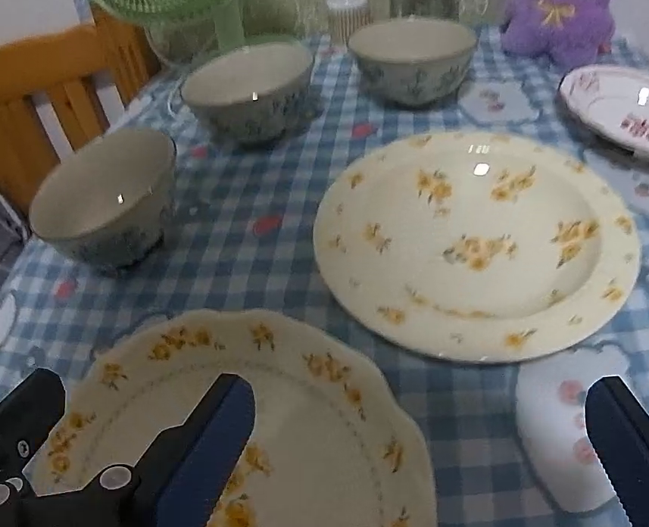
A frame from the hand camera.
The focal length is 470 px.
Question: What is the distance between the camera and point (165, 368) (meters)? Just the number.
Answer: 0.26

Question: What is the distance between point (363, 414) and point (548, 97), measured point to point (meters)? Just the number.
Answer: 0.38

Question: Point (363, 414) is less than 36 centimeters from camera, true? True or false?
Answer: True.

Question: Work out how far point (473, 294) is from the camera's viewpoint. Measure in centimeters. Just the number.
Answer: 27

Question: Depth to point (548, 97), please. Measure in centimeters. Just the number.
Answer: 41

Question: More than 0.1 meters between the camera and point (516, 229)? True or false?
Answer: True.

